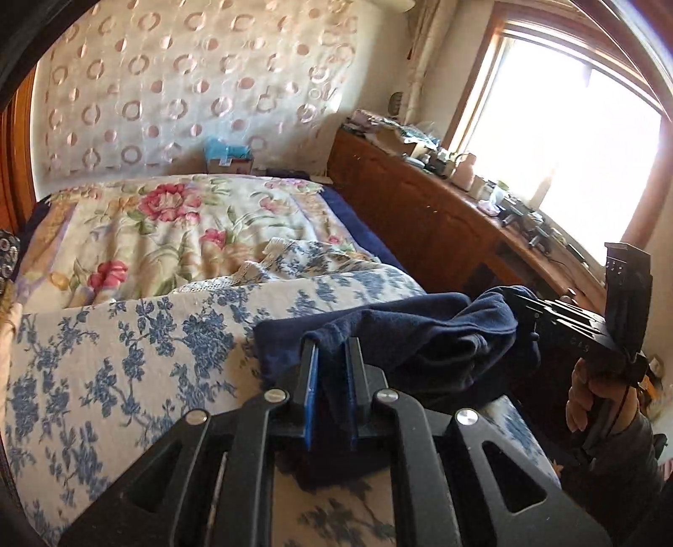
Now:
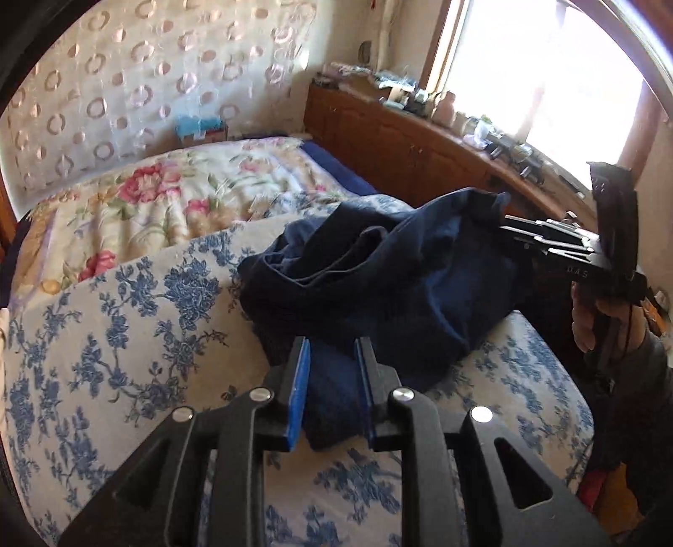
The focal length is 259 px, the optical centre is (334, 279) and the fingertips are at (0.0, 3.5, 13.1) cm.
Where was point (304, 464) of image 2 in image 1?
[291, 503]
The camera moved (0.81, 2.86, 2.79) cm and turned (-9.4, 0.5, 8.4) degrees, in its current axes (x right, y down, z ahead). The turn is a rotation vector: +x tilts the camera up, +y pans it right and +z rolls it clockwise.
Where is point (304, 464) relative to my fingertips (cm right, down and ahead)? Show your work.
Same point in image 1: (291, 503)
Lens distortion: too large to triangulate
Depth ~ 13.1 cm
Right of the camera ~ -1.9 cm
Down from the camera ~ 11.6 cm
From the fingertips = (right, down, depth) - fingertips = (-1.9, 11.6, 13.1) - (0.0, 3.5, 13.1) = (-1.9, 8.1, 0.0) cm
Is that point where the fingertips would close? no
